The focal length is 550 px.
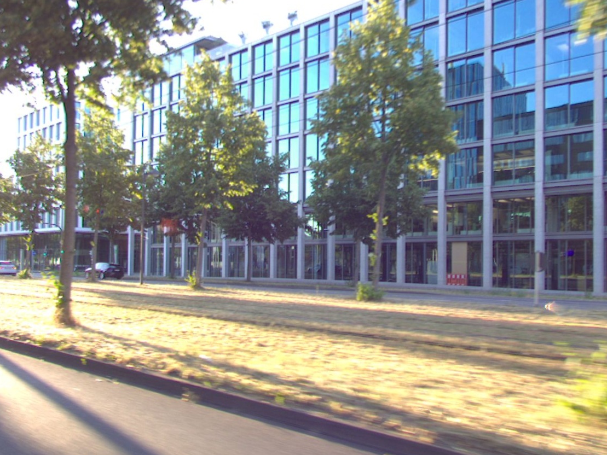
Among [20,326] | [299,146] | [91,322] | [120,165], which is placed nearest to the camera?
[20,326]

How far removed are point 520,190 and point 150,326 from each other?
111ft

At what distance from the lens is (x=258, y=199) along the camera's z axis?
40.5m

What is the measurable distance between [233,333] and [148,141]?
64.9 m

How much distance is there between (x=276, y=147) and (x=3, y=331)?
156 feet

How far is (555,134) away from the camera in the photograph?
37.9m

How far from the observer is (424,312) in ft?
50.0

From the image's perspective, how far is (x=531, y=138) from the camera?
38.9 meters

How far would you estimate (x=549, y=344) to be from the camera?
30.0ft

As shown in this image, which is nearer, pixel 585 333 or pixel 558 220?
pixel 585 333

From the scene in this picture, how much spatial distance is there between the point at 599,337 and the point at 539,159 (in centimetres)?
3084

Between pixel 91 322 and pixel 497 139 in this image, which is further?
pixel 497 139

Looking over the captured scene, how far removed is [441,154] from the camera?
1731 cm

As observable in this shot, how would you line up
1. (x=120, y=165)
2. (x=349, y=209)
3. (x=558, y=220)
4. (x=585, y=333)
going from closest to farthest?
(x=585, y=333), (x=120, y=165), (x=349, y=209), (x=558, y=220)

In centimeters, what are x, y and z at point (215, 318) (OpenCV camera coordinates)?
(-208, 210, 1296)

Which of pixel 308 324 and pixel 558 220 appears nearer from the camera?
pixel 308 324

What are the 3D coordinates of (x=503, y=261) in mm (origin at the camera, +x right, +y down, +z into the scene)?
(15819, 2643, 43014)

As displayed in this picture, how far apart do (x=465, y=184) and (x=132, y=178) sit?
2471cm

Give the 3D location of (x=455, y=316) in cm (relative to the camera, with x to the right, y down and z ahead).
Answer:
(397, 227, 1420)

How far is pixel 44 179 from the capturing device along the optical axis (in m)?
38.1

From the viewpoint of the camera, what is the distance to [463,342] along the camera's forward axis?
9.20 meters

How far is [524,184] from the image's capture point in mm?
39035

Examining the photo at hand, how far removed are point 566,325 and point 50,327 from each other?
10767 millimetres
